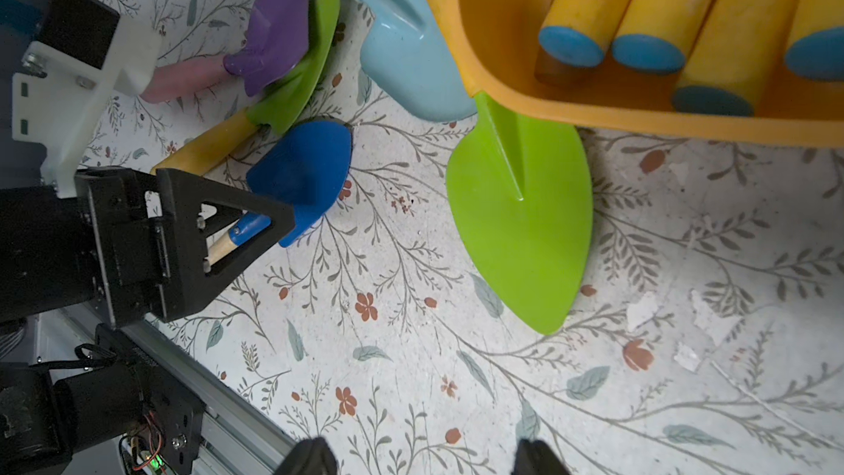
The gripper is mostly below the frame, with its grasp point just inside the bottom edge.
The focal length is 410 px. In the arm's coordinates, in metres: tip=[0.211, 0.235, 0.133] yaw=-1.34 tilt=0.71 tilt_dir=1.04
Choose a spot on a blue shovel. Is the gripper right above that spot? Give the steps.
Blue shovel: at (298, 175)
Spot straight below the gripper: (562, 339)
Gap right in the image ~ -0.178 m
Gap up in the image ~ 0.085 m
Image right, in the arm's axes = (cos(yaw), sin(yaw)) = (cos(-1.34), sin(-1.34)) = (0.229, -0.973)
Image up, in the arm's axes = (-sin(yaw), cos(yaw)) = (0.973, 0.229)
Move = gap right * image right + gap up * image up = -0.178 * (0.229, -0.973) + 0.085 * (0.973, 0.229) = (0.042, 0.193) m
New position = tip + move = (0.211, 0.235) + (0.042, 0.193) = (0.253, 0.428) m
Distance to move = sqrt(0.042**2 + 0.193**2) = 0.198 m
Lined up (within 0.02 m)? 0.198 >= 0.02, so no
